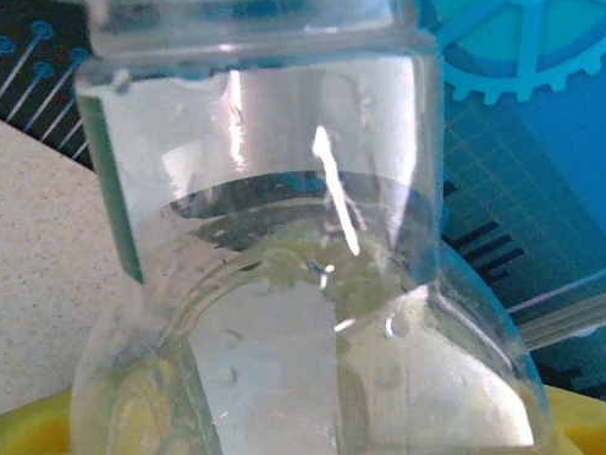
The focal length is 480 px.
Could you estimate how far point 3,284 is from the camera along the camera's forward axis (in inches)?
17.28

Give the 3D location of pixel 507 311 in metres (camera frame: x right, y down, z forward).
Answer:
(0.368, 0.151, 0.839)

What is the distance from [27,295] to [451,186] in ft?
1.59

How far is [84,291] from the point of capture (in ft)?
1.62

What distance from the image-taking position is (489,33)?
0.45m

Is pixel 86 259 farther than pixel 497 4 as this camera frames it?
Yes

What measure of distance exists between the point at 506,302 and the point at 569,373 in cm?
16.2

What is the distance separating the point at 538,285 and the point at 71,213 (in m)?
0.70

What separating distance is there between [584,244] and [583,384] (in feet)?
0.85

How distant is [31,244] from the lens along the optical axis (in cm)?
47.5

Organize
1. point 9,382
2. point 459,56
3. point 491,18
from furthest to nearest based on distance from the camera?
point 459,56 > point 491,18 > point 9,382

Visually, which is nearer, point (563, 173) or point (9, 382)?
point (9, 382)

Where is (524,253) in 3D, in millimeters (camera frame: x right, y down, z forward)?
(340, 40, 713)

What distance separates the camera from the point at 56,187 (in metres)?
0.52

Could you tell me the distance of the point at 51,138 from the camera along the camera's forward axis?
1.769 feet

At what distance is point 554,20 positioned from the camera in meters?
0.44

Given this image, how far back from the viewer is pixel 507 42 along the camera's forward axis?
1.498 feet

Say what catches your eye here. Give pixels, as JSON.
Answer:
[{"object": "clear bottle", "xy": [302, 330]}]
